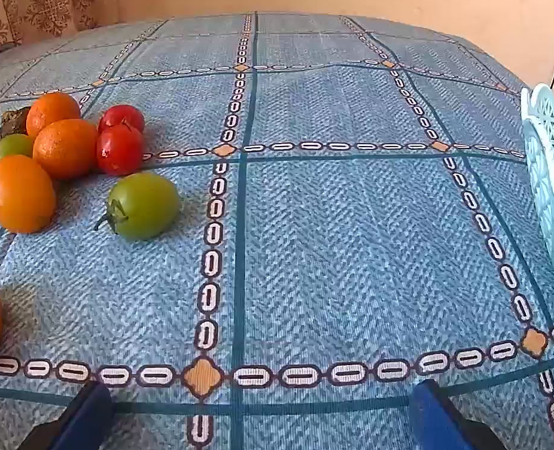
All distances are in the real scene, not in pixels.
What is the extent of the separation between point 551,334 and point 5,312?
0.231 metres

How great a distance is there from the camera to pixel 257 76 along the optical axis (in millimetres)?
278

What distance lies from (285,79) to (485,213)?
17.5cm

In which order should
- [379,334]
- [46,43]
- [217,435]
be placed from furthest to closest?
[46,43], [379,334], [217,435]

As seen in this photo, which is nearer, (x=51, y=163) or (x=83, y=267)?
(x=83, y=267)

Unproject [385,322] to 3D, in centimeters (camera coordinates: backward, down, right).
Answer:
(-12.5, 3.4, 4.0)

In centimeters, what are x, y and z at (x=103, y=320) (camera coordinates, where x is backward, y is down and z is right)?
(-12.4, 3.4, -6.5)

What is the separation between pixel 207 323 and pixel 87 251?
2.70 inches

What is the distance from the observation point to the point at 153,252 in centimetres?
14.7

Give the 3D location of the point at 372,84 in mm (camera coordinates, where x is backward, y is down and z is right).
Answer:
(-271, -113, 75)

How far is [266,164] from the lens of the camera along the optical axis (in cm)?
19.2

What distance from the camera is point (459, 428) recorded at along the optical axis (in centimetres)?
7.4

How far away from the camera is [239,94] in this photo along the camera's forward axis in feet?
0.833

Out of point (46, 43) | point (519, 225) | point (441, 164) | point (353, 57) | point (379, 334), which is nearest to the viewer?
point (379, 334)

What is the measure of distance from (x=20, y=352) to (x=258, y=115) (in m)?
0.189

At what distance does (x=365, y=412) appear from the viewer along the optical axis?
10.2 centimetres

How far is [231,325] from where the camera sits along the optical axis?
0.125m

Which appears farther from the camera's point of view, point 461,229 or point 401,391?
point 461,229

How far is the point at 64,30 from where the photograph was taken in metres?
0.670

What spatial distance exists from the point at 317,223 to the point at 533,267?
0.345ft

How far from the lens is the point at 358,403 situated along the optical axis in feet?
0.341

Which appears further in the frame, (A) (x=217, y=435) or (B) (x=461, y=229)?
(B) (x=461, y=229)

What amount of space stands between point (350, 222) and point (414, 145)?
83 mm
